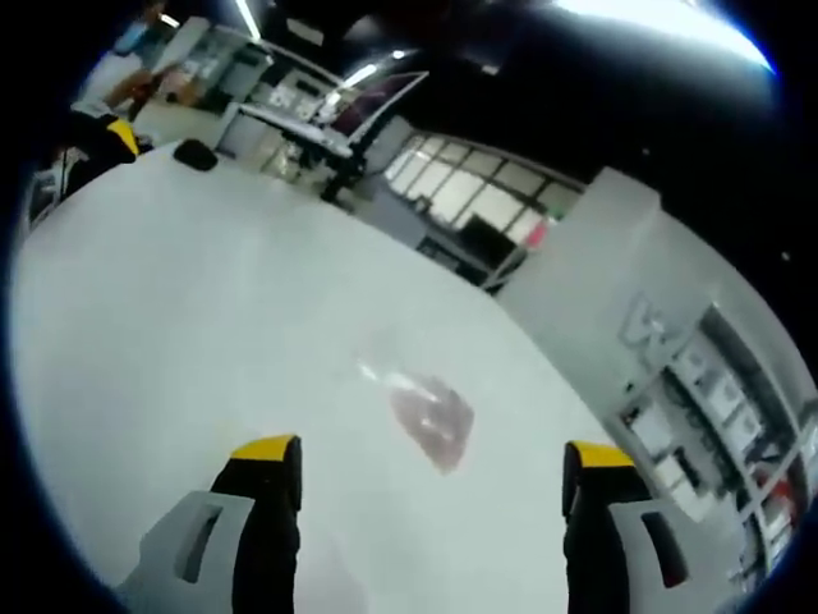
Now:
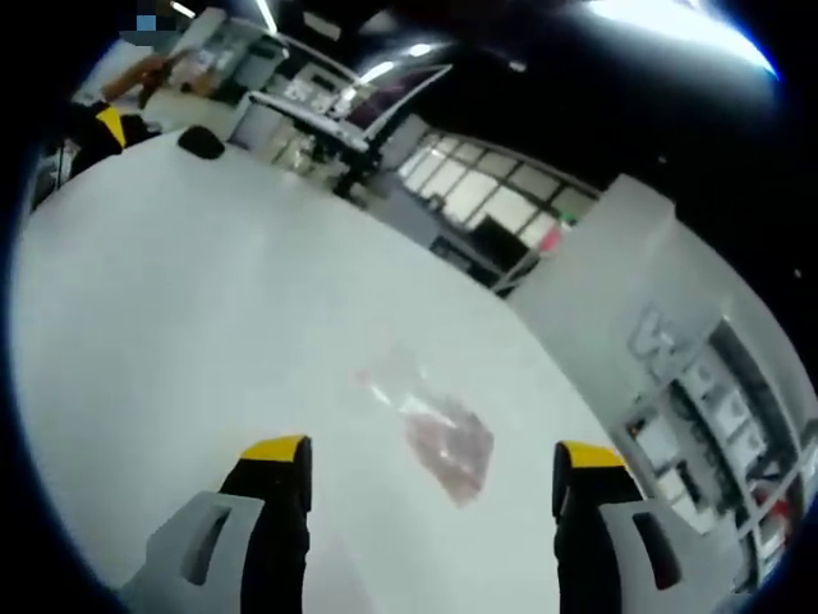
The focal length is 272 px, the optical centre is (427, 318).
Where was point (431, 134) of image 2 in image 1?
[416, 136]
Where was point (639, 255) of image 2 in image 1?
[626, 246]
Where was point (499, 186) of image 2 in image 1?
[485, 184]
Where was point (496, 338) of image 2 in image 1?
[481, 329]
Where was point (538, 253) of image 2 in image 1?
[525, 249]
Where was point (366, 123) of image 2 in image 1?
[350, 130]
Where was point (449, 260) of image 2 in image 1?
[437, 260]
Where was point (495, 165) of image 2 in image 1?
[480, 164]
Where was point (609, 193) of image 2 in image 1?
[593, 186]
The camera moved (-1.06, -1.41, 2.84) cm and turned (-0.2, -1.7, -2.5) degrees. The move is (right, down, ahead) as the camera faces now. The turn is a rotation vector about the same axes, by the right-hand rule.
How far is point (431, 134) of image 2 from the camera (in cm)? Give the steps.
In image 1: (416, 136)
Lens distortion: too large to triangulate
Depth: about 513.1 cm
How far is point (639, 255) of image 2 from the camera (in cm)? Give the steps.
In image 1: (626, 246)
Lens distortion: too large to triangulate
Depth: about 193.7 cm
